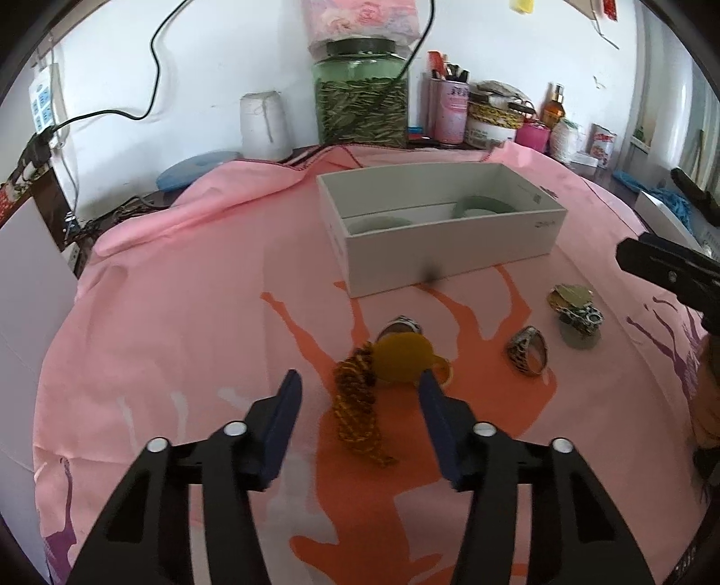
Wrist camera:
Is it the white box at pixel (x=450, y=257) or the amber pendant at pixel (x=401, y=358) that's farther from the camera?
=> Probably the white box.
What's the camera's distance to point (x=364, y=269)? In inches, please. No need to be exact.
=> 6 in from the camera.
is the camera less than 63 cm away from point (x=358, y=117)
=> Yes
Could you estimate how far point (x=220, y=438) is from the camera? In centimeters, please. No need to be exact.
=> 7 cm.
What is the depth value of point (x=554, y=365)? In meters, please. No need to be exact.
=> Point (x=554, y=365) sits about 0.14 m away.
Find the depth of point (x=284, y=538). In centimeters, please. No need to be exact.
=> Point (x=284, y=538) sits about 8 cm away.
